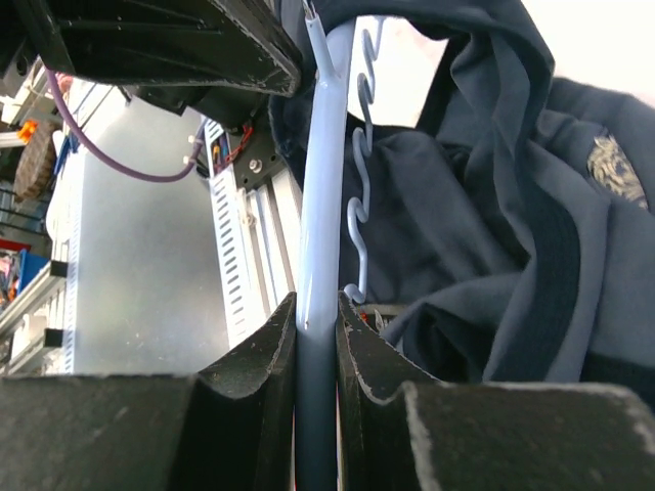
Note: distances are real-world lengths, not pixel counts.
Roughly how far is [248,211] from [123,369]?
0.261 metres

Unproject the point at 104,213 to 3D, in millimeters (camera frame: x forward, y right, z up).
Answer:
(633, -354, 57)

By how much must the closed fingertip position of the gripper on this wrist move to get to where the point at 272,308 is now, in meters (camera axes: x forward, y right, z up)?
(0.199, -0.044, -0.031)

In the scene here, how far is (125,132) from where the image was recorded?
661mm

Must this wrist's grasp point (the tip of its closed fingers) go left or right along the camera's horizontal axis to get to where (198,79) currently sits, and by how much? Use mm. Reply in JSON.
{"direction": "left", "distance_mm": 46}

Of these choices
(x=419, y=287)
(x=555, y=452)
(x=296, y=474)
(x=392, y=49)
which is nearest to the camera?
(x=555, y=452)

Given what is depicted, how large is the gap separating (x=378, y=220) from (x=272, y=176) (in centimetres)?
17.2

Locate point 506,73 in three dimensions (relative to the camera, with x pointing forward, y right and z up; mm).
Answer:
(199, 90, 88)

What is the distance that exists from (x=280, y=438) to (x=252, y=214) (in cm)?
34.0

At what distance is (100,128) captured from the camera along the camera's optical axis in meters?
0.745

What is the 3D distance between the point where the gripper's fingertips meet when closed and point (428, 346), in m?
0.075

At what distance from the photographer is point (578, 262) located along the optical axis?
15.0 centimetres

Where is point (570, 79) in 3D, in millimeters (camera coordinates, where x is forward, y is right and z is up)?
(235, 144, 101)

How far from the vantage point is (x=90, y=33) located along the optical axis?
0.134 meters

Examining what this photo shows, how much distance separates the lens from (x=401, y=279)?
0.235 metres

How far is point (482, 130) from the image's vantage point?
0.250m

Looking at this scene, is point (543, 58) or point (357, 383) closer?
point (357, 383)

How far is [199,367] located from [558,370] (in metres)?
0.332

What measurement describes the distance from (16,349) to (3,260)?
3441 millimetres

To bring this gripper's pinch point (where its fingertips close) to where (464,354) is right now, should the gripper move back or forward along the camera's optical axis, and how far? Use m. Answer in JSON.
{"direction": "forward", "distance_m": 0.039}

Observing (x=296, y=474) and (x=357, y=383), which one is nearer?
(x=357, y=383)

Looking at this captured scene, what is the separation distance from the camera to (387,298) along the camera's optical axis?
0.235m

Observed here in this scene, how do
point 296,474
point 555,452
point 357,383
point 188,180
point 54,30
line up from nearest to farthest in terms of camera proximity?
point 555,452 → point 357,383 → point 296,474 → point 54,30 → point 188,180

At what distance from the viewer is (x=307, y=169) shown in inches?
4.85

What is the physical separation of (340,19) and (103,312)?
54.0cm

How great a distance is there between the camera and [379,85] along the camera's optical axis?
330 mm

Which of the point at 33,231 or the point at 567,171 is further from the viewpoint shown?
the point at 33,231
